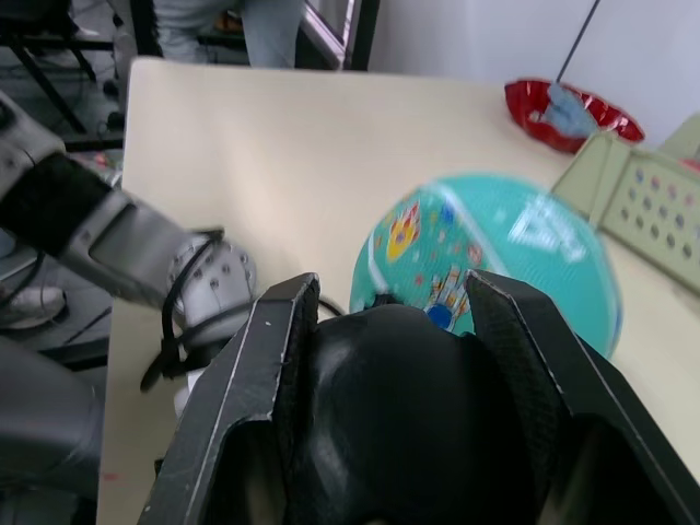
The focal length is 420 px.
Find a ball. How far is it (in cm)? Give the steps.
Pixel: (479, 221)
Edges: (368, 236), (613, 276)
Size in pixels = √((613 − 368)² + (276 − 236)²) = 248 px
Physical size ≈ 14.2 cm
Depth = focal length × physical size / size in pixels = 420 × 14.2 / 248 = 24.0 cm
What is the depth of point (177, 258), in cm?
27.3
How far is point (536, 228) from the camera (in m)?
0.22
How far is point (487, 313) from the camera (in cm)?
8.6
